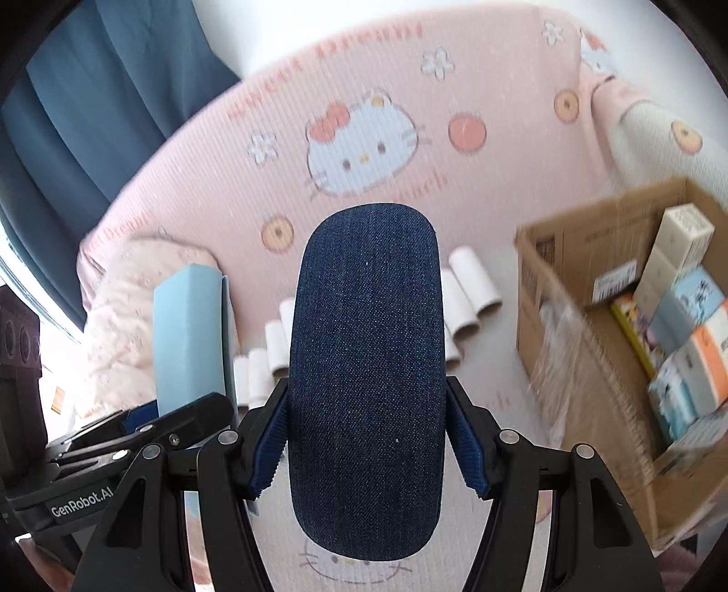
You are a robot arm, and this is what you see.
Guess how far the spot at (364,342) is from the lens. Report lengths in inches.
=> About 3.4 in.
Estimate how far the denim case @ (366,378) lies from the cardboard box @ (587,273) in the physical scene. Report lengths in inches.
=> I'd say 10.8 in.
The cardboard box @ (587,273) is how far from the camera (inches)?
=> The cardboard box @ (587,273) sits about 8.8 in away.
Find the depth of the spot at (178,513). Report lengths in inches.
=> Estimated at 1.9 in.
